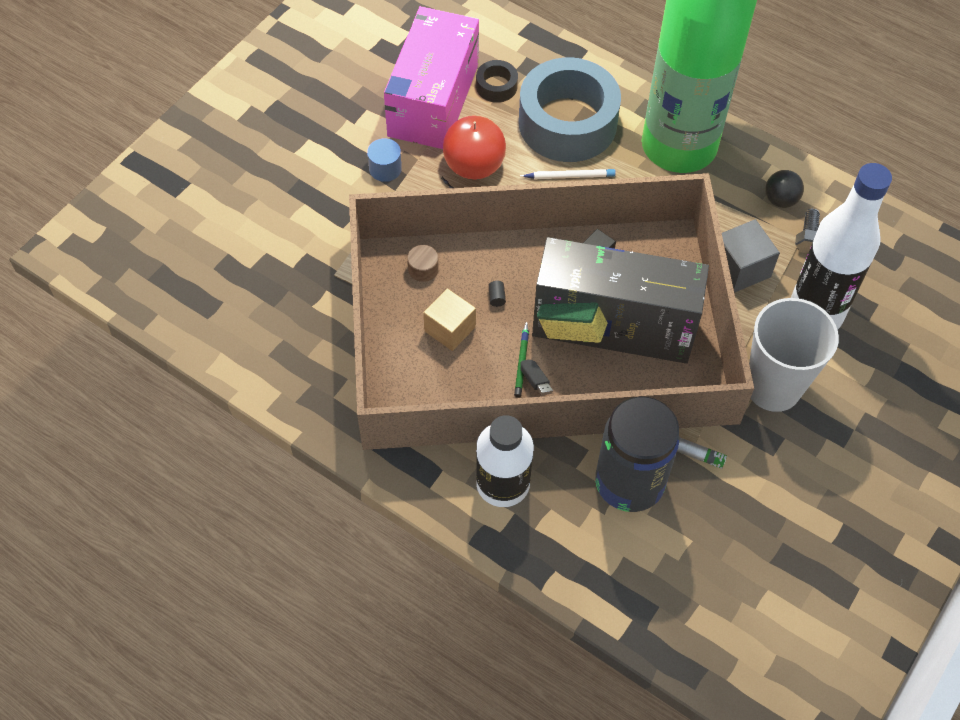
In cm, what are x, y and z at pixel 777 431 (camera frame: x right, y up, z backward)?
(30.0, -7.2, -131.3)

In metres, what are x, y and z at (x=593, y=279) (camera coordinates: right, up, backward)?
(0.111, 0.079, -1.278)

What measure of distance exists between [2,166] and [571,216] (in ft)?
4.65

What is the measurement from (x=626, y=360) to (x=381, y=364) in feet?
0.83

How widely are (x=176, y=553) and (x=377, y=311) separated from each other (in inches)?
32.99

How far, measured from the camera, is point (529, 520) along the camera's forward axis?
1.26 m

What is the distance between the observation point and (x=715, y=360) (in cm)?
134.8

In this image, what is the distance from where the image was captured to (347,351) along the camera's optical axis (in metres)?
1.35

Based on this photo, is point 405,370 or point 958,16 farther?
point 958,16

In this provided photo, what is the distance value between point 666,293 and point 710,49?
0.25 m

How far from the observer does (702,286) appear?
1.27 m

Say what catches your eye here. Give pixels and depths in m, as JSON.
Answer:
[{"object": "cube", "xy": [449, 319], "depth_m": 1.325}, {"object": "cylinder", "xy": [384, 160], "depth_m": 1.442}]

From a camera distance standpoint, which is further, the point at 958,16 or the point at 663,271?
the point at 958,16

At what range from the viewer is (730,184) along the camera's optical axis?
1468 mm

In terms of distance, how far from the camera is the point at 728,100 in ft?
4.58

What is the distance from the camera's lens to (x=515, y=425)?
46.71 inches

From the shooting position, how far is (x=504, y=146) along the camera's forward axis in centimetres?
143.7

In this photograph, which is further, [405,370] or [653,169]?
[653,169]
